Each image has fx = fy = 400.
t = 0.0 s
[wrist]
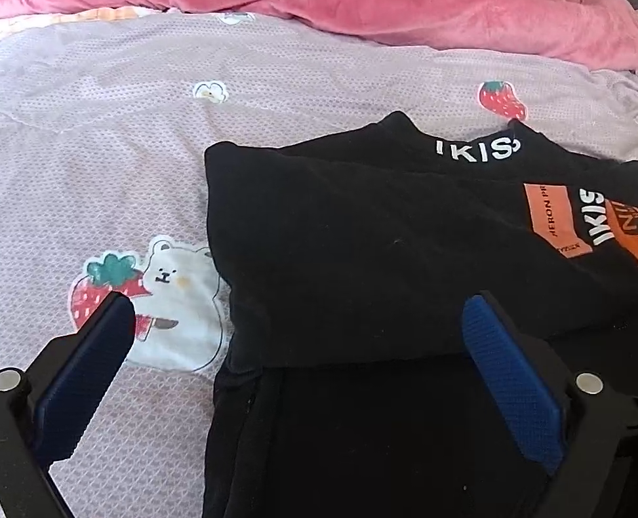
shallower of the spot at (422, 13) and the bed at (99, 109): bed at (99, 109)
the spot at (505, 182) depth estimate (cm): 29
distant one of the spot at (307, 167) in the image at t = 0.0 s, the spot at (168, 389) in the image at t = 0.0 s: spot at (307, 167) in the image at t = 0.0 s
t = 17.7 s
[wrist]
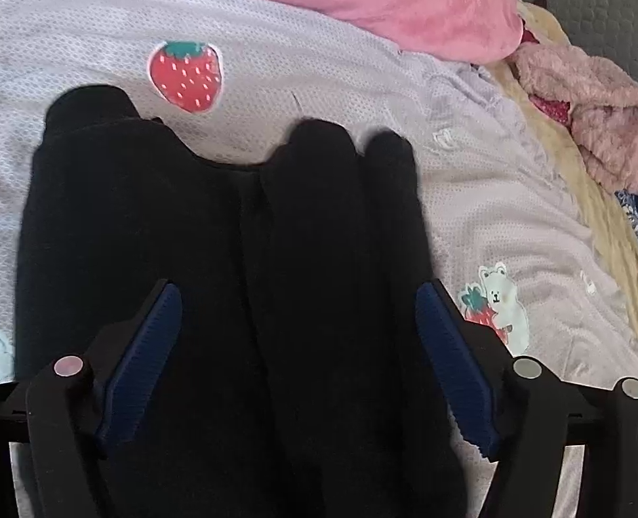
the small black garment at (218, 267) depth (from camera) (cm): 20
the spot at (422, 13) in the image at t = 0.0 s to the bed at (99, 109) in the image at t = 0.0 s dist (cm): 41
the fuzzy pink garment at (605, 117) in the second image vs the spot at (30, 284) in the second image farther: fuzzy pink garment at (605, 117) in the second image
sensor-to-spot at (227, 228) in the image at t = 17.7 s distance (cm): 22
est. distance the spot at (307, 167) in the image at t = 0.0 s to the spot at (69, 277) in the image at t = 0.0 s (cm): 17
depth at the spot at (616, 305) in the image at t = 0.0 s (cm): 22
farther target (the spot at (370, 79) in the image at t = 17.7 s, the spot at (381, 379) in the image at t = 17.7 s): spot at (370, 79) in the image at t = 17.7 s
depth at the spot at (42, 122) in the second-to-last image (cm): 29
